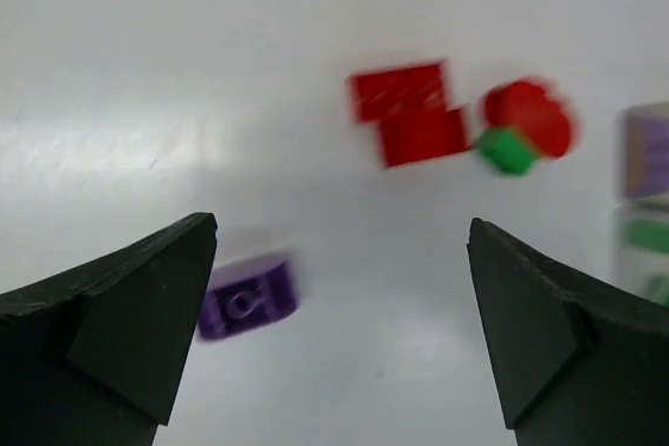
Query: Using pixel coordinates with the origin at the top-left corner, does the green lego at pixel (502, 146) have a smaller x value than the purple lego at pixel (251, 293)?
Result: no
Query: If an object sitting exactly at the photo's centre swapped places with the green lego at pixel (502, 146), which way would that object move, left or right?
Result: right
